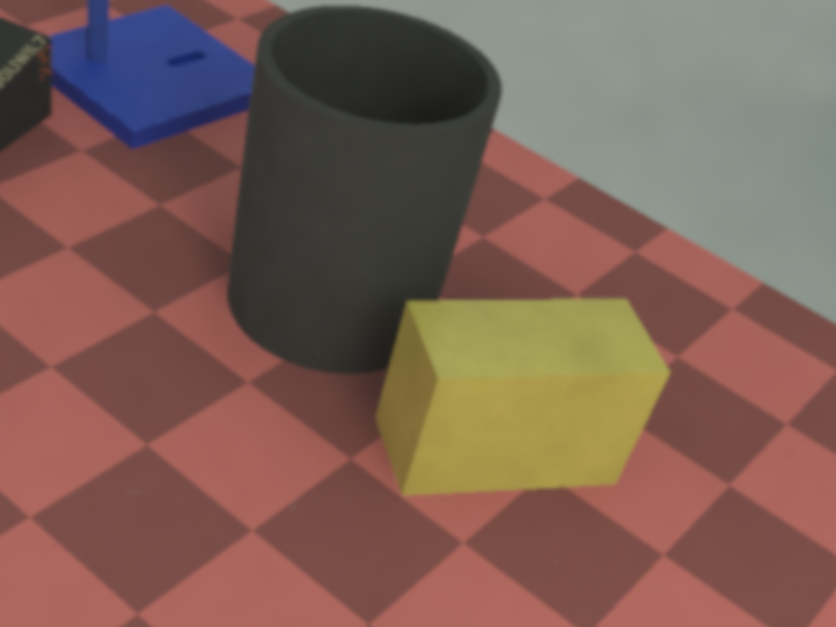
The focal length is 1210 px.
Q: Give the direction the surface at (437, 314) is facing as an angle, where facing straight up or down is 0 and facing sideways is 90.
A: 0 deg
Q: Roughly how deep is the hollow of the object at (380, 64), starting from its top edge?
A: 9.4 cm
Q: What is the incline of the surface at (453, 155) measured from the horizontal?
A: 90 deg
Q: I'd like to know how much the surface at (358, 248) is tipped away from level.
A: 89 deg
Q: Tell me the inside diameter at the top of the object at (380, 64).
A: 7.2 cm
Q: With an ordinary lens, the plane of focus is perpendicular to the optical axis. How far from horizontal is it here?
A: 53 deg
